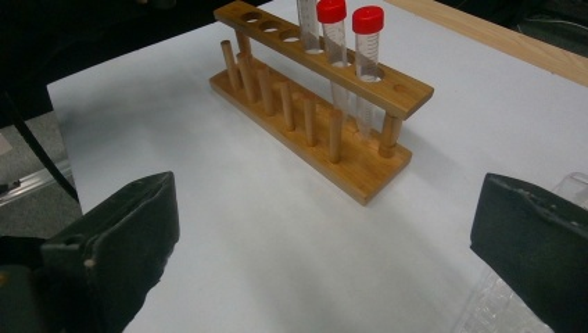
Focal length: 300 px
the spot at (114, 167) camera distance	306 mm
front-most of the spot at (180, 303), the wooden rack @ (312, 118)	the spot at (180, 303)
the spot at (214, 267) vs the spot at (153, 206) depth delta	162 mm
d_depth(the spot at (516, 131), the spot at (246, 286))	75 mm
the spot at (146, 101) range from camera	370 mm
